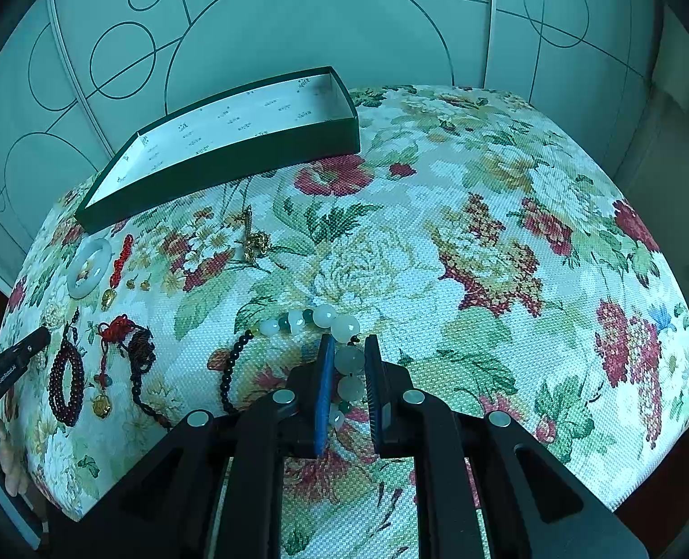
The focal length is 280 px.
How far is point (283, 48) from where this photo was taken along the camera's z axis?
30.0cm

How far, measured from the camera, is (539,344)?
0.120 m

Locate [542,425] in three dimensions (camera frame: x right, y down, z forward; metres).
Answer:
(0.097, 0.073, 0.097)

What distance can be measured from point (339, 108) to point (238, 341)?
0.268 m

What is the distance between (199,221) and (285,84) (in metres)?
0.263

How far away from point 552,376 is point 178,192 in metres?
0.320

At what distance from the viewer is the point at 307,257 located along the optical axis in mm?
168

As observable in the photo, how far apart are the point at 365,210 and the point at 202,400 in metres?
0.156

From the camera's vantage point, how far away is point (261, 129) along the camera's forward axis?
0.911 ft

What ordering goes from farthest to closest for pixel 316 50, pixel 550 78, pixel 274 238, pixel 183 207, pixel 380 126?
pixel 550 78 → pixel 316 50 → pixel 380 126 → pixel 183 207 → pixel 274 238

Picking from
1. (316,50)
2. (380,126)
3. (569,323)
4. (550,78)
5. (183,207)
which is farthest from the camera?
(550,78)

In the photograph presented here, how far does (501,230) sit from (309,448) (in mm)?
172

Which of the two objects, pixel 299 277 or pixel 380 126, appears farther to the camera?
pixel 380 126

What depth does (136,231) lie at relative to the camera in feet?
0.699

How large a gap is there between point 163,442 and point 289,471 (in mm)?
69

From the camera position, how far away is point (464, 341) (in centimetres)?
12.8

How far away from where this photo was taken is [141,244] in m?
0.200

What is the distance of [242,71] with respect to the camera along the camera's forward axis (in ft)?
1.049

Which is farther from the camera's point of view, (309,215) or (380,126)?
(380,126)

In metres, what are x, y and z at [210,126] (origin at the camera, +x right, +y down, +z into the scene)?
(-0.191, -0.217, 0.318)

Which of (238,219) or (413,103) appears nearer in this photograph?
(238,219)

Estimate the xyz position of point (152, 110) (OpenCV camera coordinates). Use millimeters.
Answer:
(-339, -293, 332)

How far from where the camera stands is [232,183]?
0.226m
